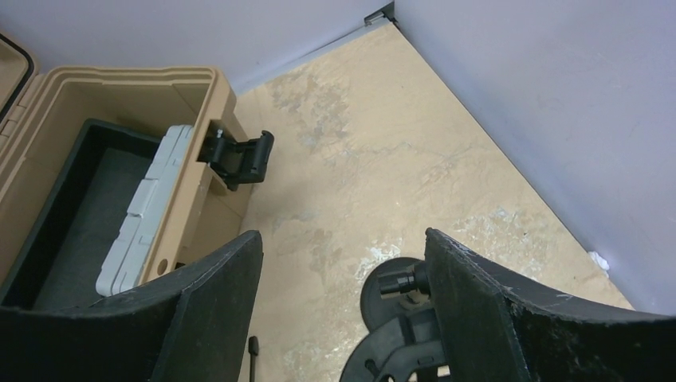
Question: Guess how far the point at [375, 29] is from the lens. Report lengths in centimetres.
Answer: I'd say 60.9 centimeters.

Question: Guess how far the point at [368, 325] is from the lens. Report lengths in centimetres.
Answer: I'd say 40.9 centimeters.

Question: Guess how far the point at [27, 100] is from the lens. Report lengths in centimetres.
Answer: I'd say 39.2 centimeters.

